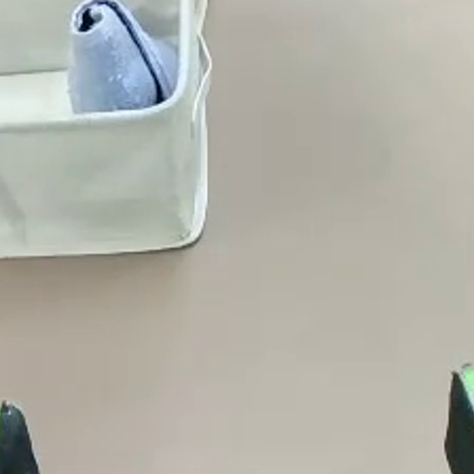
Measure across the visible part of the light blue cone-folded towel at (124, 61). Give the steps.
Real size ≈ 6.9 cm
Edges: (124, 5), (124, 111)
Size in the image = 111 − 5 = 106 px
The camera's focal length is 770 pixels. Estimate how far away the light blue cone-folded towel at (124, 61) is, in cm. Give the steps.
Distance = focal length × real size ÷ size in the image = 770 × 6.9 ÷ 106 = 50.1 cm
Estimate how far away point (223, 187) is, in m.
0.614
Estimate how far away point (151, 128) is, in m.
0.485
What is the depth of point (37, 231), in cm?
56.9
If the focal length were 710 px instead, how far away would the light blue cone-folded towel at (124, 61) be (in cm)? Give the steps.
Distance = focal length × real size ÷ size in the image = 710 × 6.9 ÷ 106 = 46.2 cm
